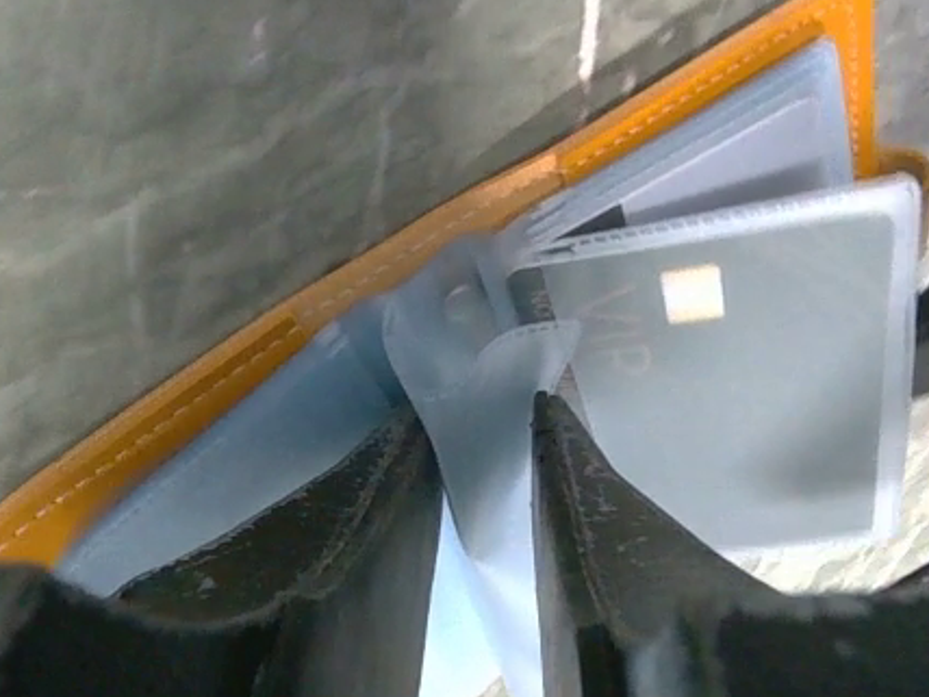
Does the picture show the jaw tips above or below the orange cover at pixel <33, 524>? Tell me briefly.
The jaw tips appear above the orange cover at pixel <33, 524> in the picture.

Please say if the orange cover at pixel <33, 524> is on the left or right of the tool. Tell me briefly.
Relative to my fingers, the orange cover at pixel <33, 524> is on my left.

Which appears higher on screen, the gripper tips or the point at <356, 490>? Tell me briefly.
In the picture, the gripper tips appear higher than the point at <356, 490>.

